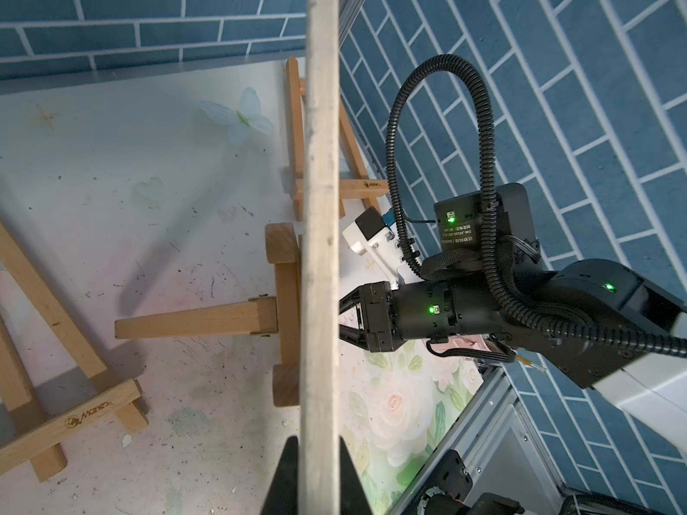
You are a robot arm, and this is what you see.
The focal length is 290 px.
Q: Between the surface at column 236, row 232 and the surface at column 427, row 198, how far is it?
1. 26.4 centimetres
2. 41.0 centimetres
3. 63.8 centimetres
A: 2
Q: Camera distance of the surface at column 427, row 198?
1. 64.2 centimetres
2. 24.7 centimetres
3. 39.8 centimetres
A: 1
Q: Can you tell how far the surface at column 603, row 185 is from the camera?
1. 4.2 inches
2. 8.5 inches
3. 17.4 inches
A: 3
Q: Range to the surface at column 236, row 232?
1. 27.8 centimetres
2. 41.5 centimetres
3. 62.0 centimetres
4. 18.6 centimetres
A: 2
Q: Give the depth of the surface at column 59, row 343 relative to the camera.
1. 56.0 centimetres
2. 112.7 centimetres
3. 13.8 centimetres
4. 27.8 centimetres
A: 4
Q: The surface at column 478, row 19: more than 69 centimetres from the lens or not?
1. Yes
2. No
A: 2
